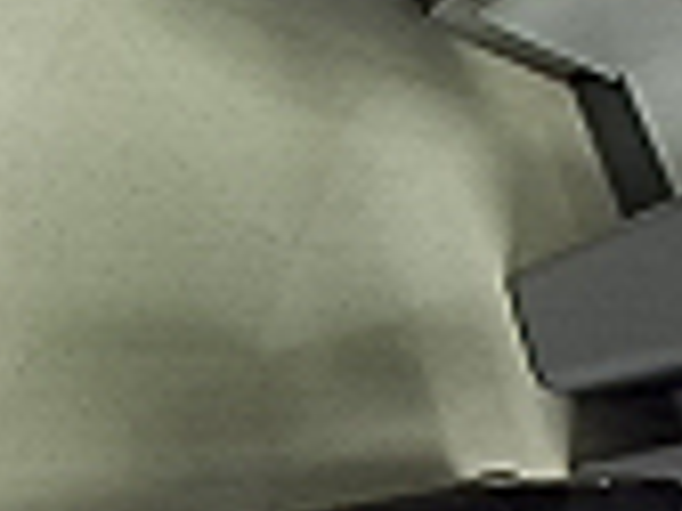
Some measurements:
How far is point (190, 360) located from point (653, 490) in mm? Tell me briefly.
Approximately 447 millimetres.
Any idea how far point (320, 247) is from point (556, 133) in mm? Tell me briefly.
Straight line: 849 millimetres.
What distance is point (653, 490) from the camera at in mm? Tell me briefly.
I'd say 709 millimetres.
